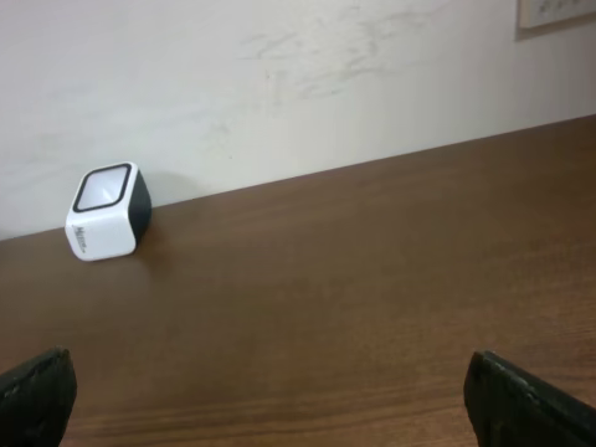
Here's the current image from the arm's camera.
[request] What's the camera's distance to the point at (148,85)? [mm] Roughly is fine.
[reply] 550 mm
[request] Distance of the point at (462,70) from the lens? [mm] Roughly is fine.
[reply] 574 mm
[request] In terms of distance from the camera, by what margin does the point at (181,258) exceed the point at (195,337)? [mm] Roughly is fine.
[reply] 123 mm
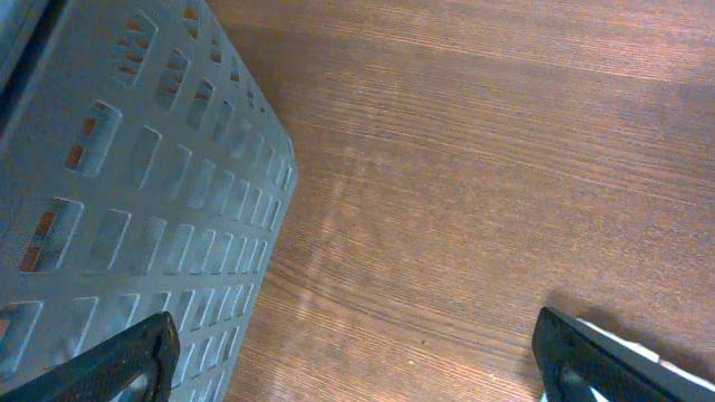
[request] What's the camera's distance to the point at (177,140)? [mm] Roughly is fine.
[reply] 171 mm
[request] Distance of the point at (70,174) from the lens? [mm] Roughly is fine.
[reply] 122 mm
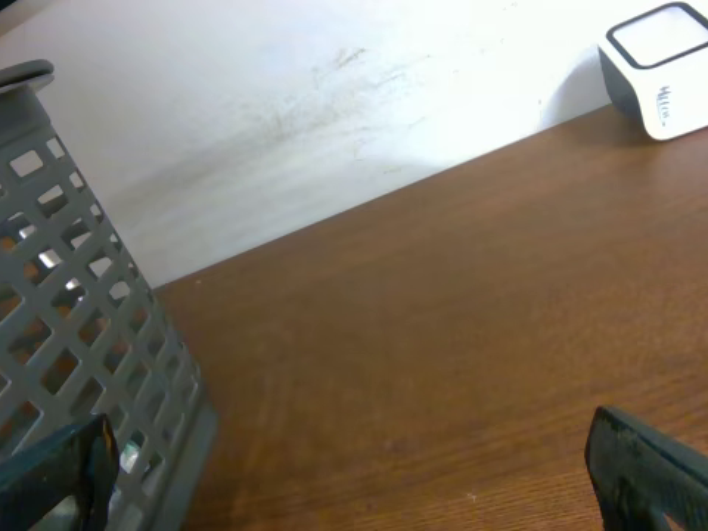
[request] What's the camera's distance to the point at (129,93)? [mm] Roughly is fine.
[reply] 584 mm
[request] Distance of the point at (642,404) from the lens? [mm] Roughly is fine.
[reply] 253 mm
